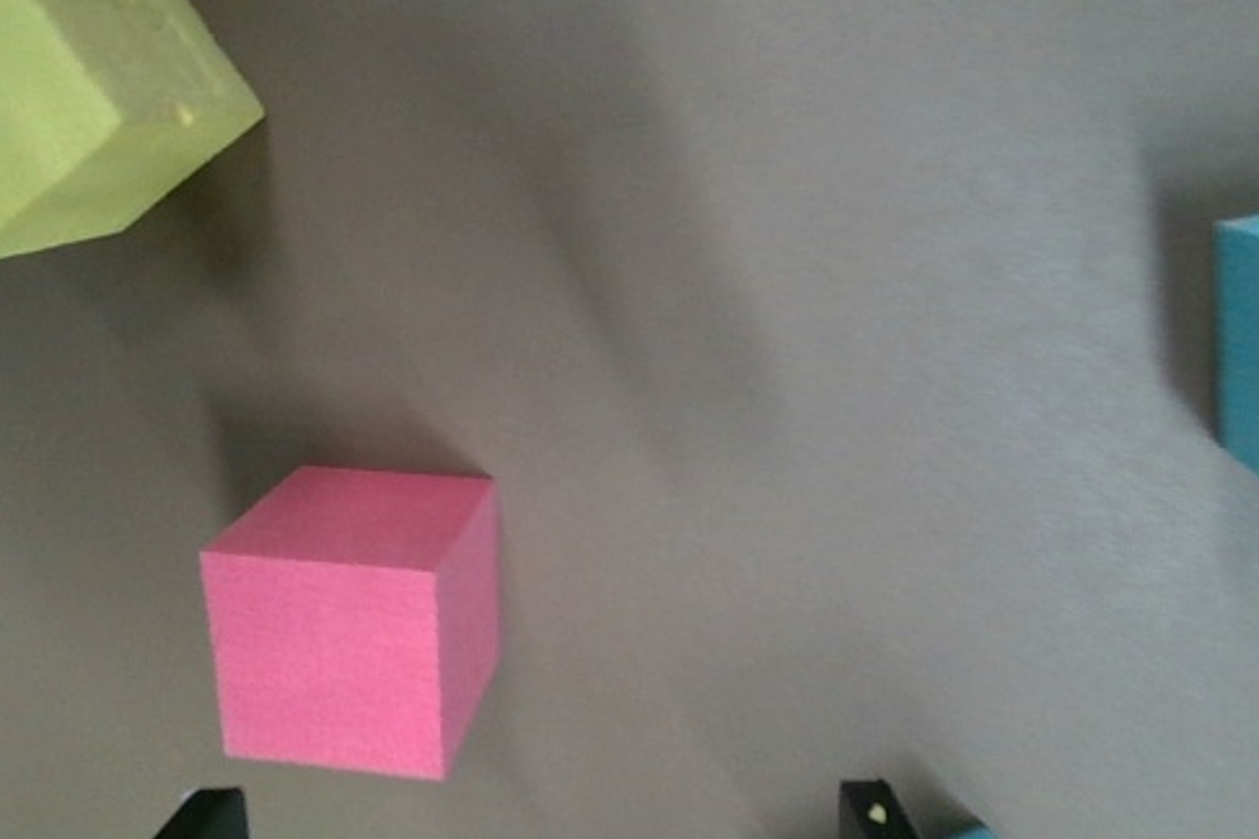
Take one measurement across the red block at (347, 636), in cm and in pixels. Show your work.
Real size ≈ 8.1 cm
Edges: (340, 766), (358, 469)
Apparent size = √((358 - 340)² + (766 - 469)²) = 298 px
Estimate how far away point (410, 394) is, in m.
0.283
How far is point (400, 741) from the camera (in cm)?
25.0
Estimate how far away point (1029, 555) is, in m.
0.269
